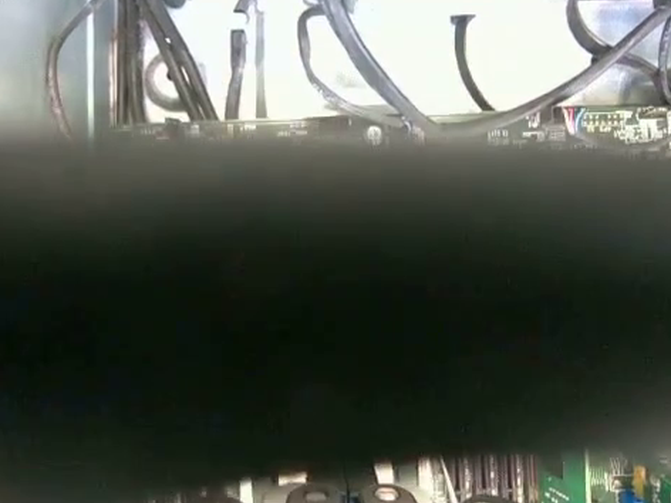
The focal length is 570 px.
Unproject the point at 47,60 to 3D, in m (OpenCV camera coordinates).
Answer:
(-0.097, -0.065, 0.183)

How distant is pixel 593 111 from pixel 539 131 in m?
0.02

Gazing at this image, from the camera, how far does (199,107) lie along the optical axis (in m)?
0.24

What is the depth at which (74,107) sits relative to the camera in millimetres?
204

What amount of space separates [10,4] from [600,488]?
0.27 metres

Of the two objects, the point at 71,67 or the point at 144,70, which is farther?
the point at 144,70

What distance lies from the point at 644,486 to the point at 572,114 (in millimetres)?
141

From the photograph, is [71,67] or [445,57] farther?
[445,57]

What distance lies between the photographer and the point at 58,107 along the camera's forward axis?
0.612ft

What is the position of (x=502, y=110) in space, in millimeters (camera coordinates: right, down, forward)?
(71, -60, 241)

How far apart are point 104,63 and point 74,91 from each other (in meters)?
0.03

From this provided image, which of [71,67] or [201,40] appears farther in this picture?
[201,40]

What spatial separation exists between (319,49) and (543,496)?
7.89 inches

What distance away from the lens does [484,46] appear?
243 millimetres

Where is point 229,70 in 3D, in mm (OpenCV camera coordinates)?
(-46, -79, 243)

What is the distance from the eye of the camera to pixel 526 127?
0.23m

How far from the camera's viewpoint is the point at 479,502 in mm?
128

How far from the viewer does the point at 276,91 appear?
0.794ft

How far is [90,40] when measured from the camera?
0.22m

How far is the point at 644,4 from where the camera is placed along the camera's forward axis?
24.9 centimetres
